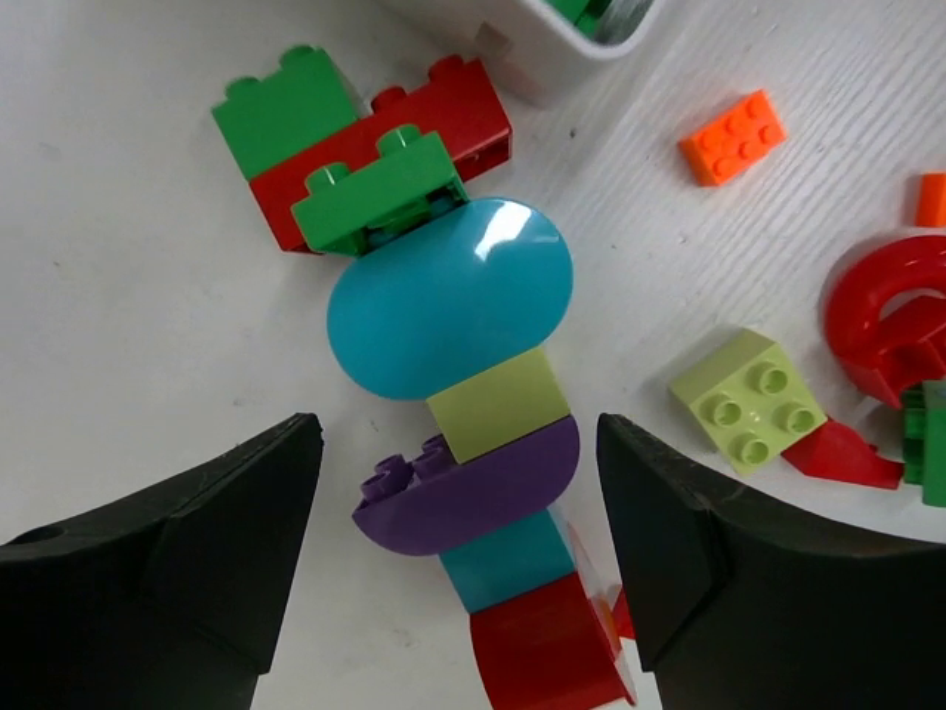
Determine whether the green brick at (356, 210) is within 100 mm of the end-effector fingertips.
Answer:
yes
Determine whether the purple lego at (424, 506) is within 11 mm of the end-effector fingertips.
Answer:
no
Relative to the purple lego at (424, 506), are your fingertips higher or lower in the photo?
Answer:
higher
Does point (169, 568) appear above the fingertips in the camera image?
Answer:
no
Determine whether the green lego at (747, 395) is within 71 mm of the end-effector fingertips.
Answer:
no
